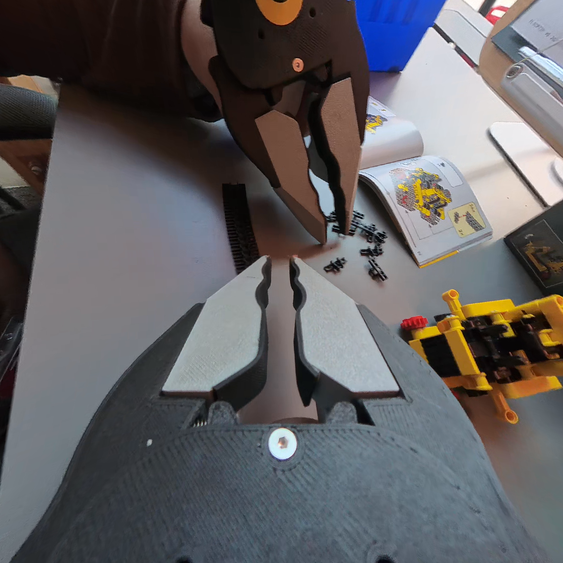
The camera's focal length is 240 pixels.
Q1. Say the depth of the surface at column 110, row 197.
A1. Close to 19.1 cm.

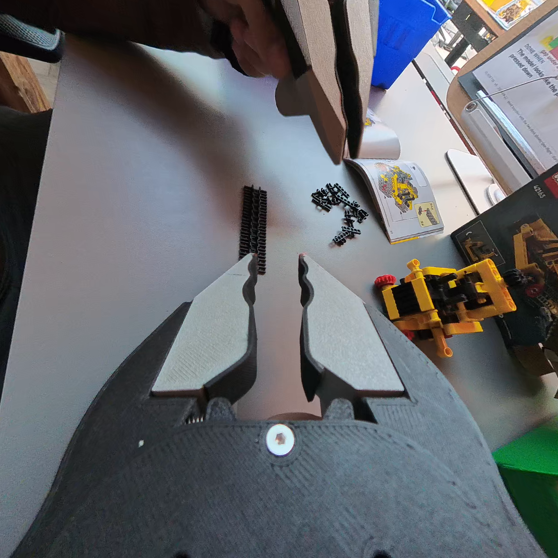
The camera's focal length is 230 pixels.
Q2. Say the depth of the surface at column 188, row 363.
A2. Close to 7.0 cm.

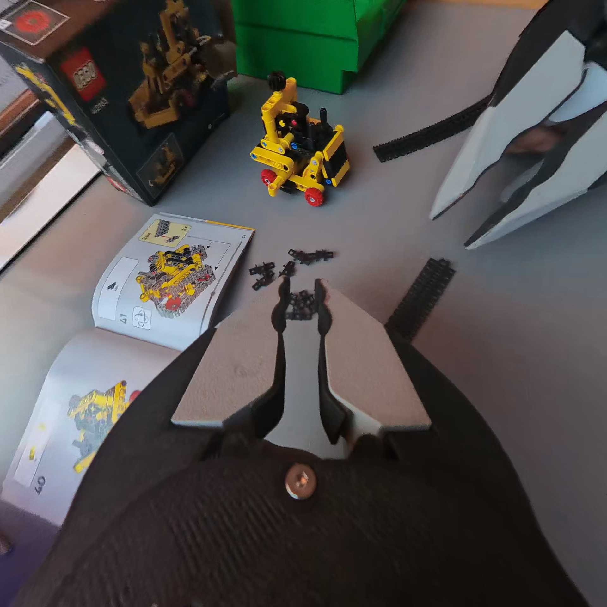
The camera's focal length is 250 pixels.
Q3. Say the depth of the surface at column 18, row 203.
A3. Close to 19.4 cm.

